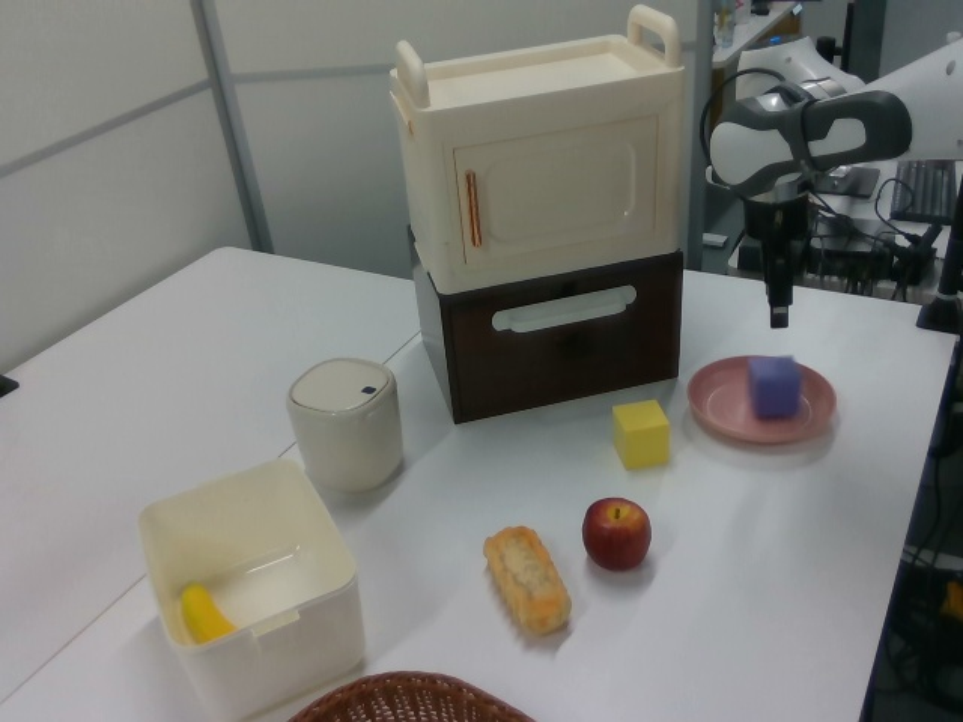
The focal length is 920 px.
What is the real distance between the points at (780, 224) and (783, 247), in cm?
3.0
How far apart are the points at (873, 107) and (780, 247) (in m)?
0.34
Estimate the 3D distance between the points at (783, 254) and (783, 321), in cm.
8.6
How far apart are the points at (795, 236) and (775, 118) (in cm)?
25.4
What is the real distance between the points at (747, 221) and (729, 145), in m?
0.21
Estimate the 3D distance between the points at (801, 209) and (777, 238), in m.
0.04
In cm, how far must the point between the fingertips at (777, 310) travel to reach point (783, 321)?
5.5
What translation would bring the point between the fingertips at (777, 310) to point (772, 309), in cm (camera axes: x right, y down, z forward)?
-2.2, 0.1, -5.1
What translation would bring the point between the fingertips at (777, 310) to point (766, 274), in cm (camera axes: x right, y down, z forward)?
-3.3, -4.2, -6.1
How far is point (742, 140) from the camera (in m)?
0.94
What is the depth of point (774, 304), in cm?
112.7
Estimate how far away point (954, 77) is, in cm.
74.7
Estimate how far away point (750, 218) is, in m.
1.13
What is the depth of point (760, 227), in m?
1.12
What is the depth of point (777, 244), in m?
1.12
